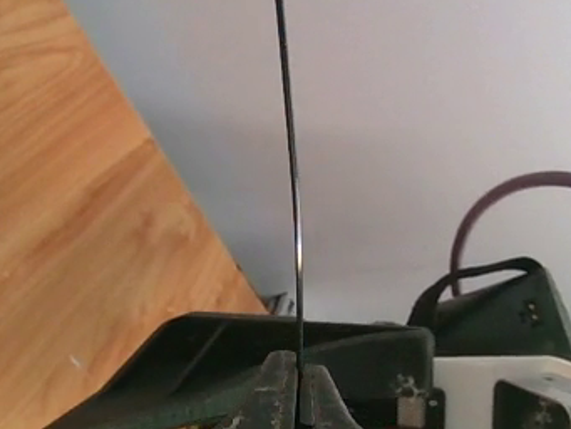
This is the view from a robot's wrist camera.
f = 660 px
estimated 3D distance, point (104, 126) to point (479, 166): 0.408 meters
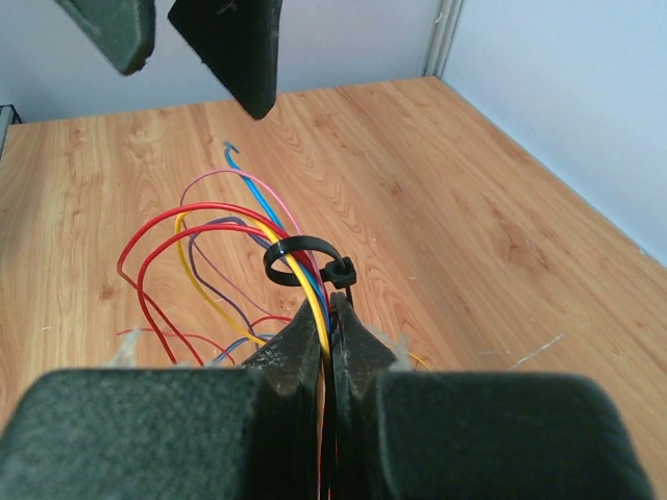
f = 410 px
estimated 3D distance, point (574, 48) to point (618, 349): 0.404 meters
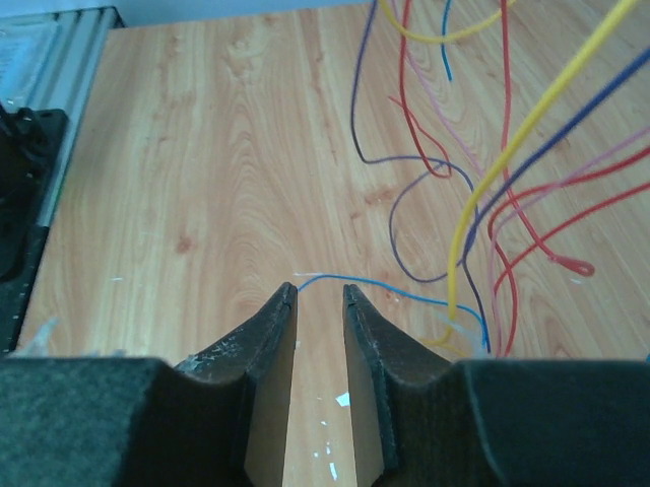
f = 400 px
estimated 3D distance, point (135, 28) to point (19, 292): 0.369 meters
